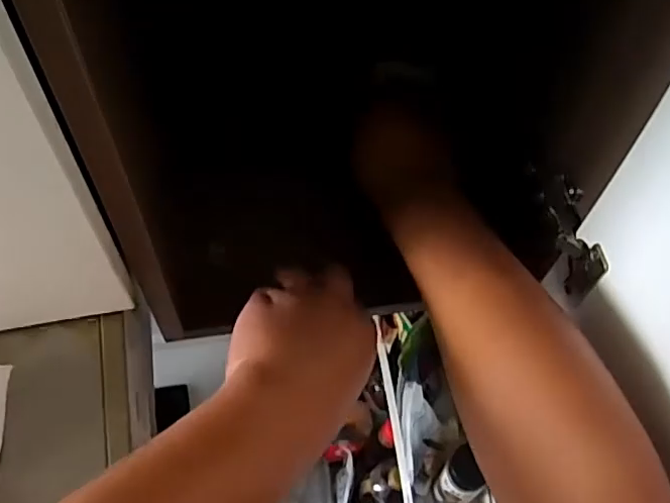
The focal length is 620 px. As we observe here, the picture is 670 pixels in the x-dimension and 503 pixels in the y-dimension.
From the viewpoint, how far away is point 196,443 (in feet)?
0.95

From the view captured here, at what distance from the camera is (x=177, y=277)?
0.48 metres

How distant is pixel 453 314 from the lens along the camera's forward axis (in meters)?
0.38

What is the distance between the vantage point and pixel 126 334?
1.255 ft

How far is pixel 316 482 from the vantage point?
1.01 metres

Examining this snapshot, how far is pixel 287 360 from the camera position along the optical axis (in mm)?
343

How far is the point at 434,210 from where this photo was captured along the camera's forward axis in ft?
1.47

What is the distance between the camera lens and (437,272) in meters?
0.40
